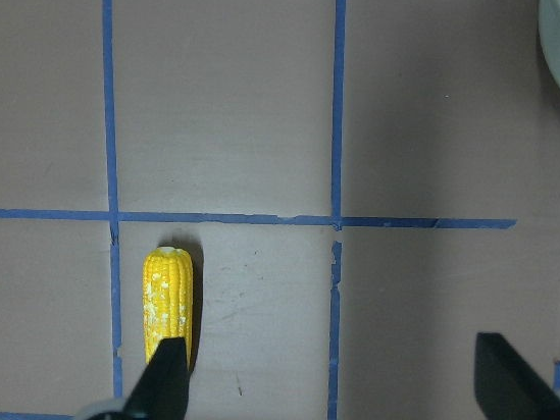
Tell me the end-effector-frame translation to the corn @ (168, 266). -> Shift 135 mm to the left, 65 mm down and 300 mm forward.
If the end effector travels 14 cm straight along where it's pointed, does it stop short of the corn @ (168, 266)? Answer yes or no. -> yes
